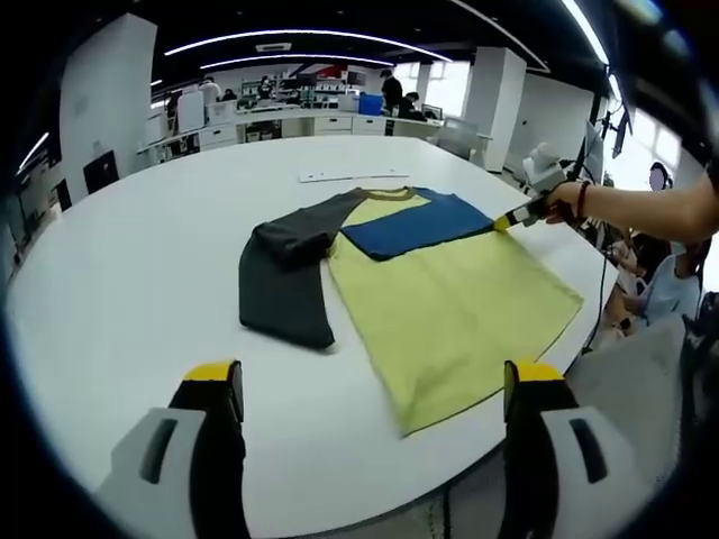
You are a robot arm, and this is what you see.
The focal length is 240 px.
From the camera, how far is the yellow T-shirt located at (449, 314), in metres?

0.259 metres

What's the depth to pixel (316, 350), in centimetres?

21.1 centimetres

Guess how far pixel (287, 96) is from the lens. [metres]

4.356 metres

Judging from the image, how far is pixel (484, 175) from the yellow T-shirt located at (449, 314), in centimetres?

72.4 centimetres

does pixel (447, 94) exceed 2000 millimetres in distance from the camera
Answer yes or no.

yes

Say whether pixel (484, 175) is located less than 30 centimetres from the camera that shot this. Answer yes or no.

no

